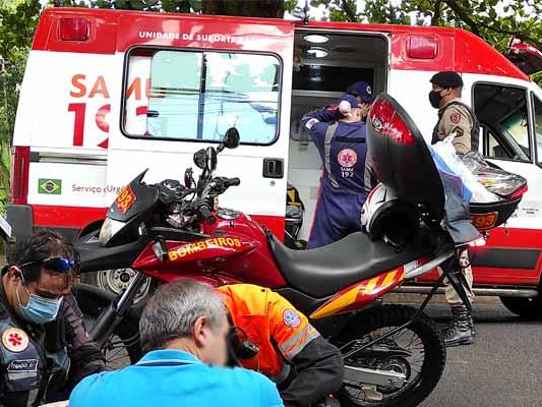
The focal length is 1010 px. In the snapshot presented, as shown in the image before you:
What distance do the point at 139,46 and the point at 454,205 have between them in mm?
3634

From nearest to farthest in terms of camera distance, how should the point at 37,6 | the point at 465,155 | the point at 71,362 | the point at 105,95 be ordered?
the point at 71,362, the point at 465,155, the point at 105,95, the point at 37,6

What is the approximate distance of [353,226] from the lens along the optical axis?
701 cm

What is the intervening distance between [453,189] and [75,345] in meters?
2.00

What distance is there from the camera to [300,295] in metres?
4.70

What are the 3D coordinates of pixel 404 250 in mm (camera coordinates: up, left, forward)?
(-228, -643, 4885)

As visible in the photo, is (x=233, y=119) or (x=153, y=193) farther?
(x=233, y=119)

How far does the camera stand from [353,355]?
4.77 metres

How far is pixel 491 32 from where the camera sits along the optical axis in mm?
14047

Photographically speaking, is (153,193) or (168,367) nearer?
(168,367)

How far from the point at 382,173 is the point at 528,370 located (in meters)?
2.16

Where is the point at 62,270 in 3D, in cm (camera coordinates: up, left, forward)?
(-23, 71, 343)

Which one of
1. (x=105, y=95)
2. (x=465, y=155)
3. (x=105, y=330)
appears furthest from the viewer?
(x=105, y=95)

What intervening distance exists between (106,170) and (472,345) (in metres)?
3.00

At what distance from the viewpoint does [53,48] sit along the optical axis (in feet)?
25.0

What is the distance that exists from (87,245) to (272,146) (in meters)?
2.99

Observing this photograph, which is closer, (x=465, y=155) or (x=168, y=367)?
(x=168, y=367)

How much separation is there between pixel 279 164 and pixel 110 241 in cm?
305

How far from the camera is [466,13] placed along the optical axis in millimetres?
13797

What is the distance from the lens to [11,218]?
7448mm

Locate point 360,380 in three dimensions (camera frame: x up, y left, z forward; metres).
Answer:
(-0.83, -0.42, 4.76)

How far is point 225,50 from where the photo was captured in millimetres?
7717

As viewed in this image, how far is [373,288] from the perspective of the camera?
185 inches
